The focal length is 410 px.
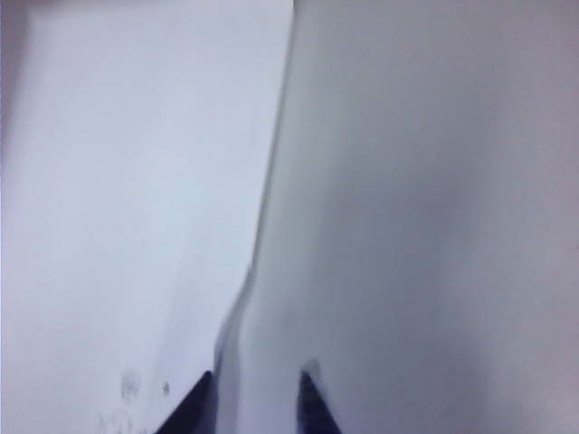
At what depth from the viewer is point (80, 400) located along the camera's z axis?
0.230 m

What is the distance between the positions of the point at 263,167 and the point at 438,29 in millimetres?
100

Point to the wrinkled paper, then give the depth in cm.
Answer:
(137,200), 23.8 cm

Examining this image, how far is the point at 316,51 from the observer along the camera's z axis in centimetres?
20.4

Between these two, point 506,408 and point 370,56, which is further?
point 370,56

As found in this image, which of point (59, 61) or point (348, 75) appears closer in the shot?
point (348, 75)

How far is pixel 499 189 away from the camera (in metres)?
0.162

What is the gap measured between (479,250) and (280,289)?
8.8 centimetres

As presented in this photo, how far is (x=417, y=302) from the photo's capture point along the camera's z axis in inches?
6.62

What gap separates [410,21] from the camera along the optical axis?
0.608 feet

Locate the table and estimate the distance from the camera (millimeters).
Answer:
[434, 227], 170 millimeters

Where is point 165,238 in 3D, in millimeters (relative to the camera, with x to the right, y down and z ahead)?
(-71, 12, 226)

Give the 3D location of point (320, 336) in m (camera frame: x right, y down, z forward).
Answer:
(0.011, 0.054, 0.182)

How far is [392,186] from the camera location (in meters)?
0.179

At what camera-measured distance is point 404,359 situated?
167 mm

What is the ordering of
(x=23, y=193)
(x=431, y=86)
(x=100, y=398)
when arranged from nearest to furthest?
(x=431, y=86) → (x=100, y=398) → (x=23, y=193)

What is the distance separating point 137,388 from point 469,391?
0.162 m

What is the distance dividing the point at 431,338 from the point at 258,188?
4.13 inches

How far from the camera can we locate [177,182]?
0.228m
